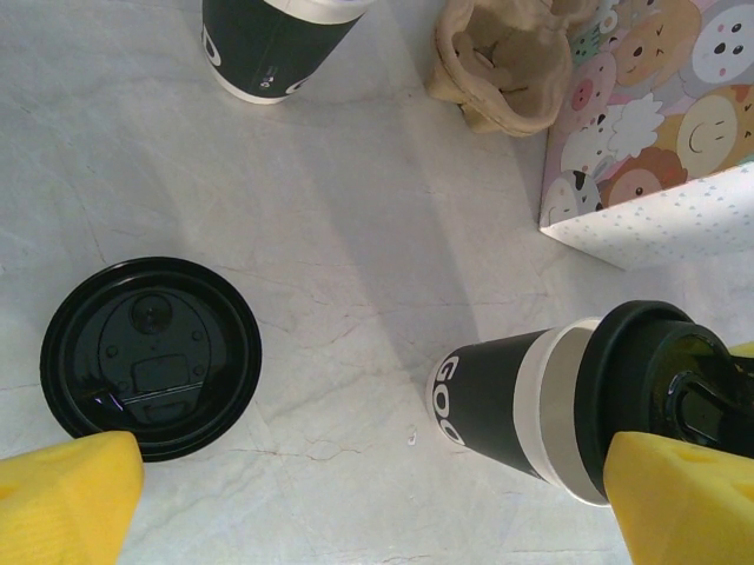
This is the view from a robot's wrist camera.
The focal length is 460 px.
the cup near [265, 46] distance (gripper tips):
20.1 centimeters
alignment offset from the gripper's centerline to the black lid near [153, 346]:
left 10.3 centimeters, down 5.0 centimeters
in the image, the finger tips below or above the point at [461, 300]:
below
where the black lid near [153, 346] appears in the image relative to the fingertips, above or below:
above
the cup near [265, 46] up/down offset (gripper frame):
up 7.8 centimeters
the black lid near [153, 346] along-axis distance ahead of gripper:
11.6 centimeters
